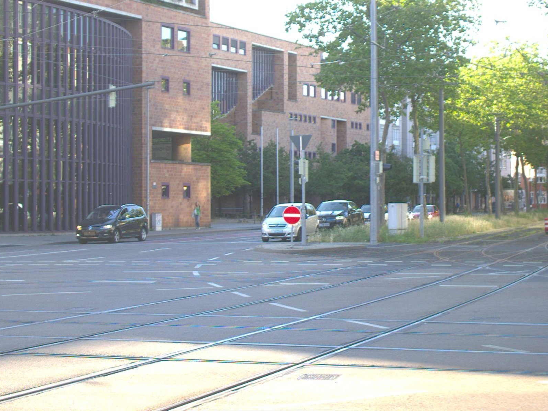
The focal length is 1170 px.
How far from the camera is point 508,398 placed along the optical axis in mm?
9593

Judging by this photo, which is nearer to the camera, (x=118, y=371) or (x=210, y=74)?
(x=118, y=371)

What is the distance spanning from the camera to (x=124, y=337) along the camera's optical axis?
1427 cm

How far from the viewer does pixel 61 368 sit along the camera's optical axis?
456 inches

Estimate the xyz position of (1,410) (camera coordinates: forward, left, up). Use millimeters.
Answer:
(9235, 2153, -1608)

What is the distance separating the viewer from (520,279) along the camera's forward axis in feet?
81.1

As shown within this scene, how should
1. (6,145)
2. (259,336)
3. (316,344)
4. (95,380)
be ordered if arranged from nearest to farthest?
(95,380) → (316,344) → (259,336) → (6,145)

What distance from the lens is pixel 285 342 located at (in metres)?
13.5

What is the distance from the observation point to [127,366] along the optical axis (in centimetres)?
1175

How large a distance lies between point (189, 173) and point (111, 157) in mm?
11655

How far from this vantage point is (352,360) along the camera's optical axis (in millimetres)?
12172

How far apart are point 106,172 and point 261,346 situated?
5076 centimetres

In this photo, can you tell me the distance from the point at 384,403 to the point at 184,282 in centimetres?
1540

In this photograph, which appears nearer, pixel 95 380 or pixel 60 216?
pixel 95 380

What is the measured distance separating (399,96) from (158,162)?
2052 cm

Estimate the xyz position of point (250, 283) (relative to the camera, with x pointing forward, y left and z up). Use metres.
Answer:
(24.06, 0.48, -1.59)

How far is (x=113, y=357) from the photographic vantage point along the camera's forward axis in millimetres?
12292

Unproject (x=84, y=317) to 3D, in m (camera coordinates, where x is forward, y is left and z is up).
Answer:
(16.75, 2.72, -1.60)

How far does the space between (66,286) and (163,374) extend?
12642 mm

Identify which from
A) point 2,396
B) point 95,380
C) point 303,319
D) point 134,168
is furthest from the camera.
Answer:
point 134,168

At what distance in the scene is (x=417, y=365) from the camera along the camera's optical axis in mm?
11588

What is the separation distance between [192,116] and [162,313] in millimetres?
58255

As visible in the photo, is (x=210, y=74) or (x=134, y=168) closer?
(x=134, y=168)
